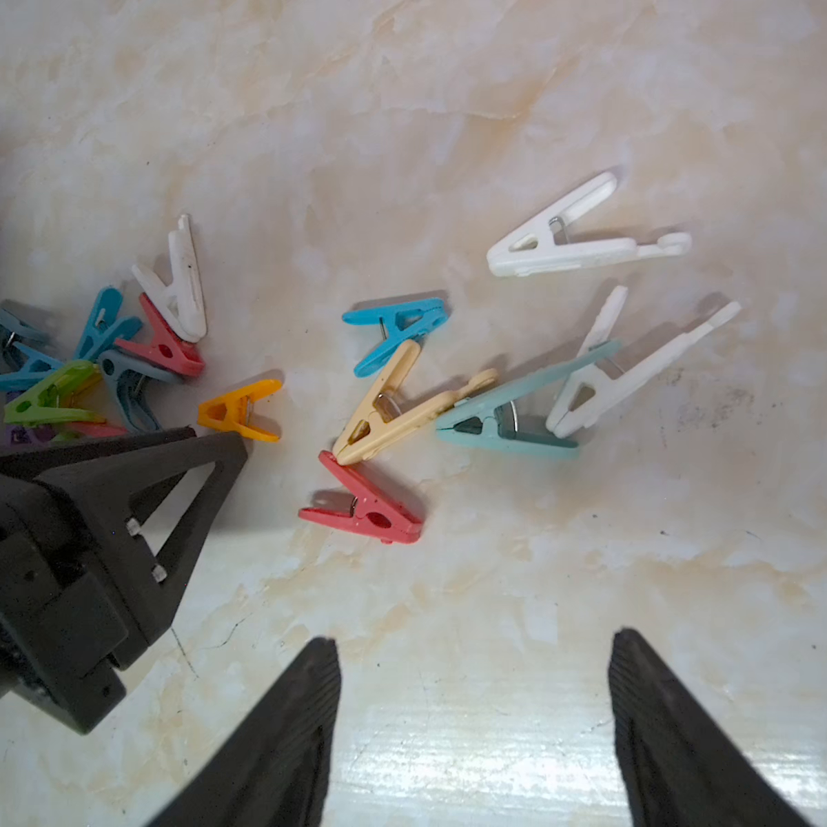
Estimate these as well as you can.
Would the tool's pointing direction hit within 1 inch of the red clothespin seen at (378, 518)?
No.
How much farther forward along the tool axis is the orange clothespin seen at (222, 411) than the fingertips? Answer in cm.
15.1 centimetres or so.
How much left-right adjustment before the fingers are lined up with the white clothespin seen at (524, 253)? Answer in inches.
From here, 0.7 inches to the right.
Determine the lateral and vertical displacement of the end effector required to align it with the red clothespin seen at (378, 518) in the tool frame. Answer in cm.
Shift 4.6 centimetres to the left and 4.5 centimetres down.
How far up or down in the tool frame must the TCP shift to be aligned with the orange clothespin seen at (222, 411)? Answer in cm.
It's 2.3 centimetres down in the gripper's frame.
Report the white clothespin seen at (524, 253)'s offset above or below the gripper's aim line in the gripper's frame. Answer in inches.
Move the gripper 2.1 inches up.
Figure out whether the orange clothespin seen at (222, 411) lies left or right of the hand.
Confirmed: left.
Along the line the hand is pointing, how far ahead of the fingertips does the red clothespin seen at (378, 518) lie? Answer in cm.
About 9.9 centimetres.
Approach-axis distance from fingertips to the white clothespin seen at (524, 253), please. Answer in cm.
14.3 centimetres ahead.
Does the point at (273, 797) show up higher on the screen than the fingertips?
No.
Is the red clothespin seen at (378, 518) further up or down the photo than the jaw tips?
In the photo, the red clothespin seen at (378, 518) appears further up.
